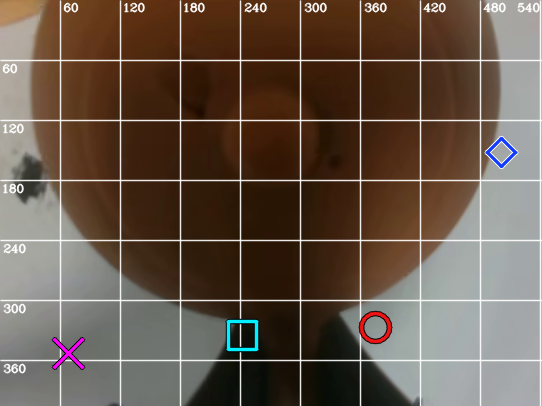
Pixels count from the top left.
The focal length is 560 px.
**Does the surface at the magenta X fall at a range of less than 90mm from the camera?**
no

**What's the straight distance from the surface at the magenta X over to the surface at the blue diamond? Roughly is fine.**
roughly 231mm

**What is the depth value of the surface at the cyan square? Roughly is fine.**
roughly 105mm

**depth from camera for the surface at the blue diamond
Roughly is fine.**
roughly 293mm

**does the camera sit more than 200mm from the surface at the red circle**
yes

